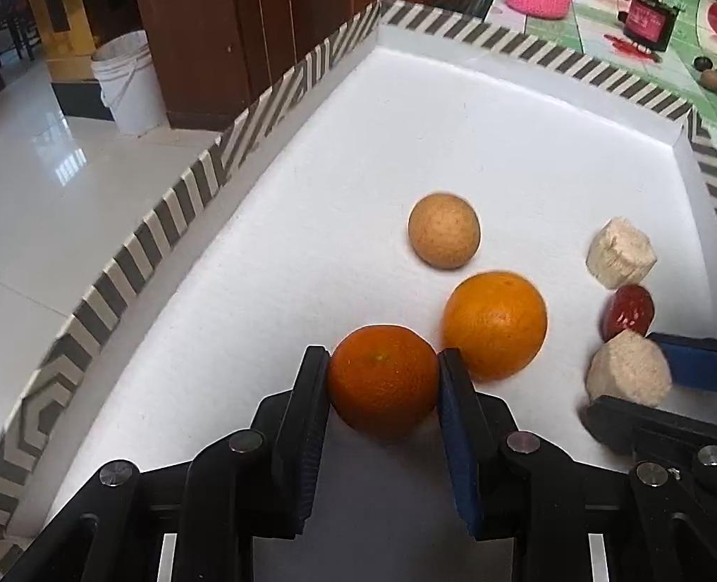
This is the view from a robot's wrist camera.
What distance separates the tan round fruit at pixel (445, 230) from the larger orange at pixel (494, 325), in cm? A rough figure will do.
4 centimeters.

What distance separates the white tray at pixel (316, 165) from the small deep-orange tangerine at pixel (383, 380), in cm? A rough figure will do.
12 centimeters.

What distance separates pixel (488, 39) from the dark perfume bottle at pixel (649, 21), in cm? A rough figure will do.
28 centimeters.

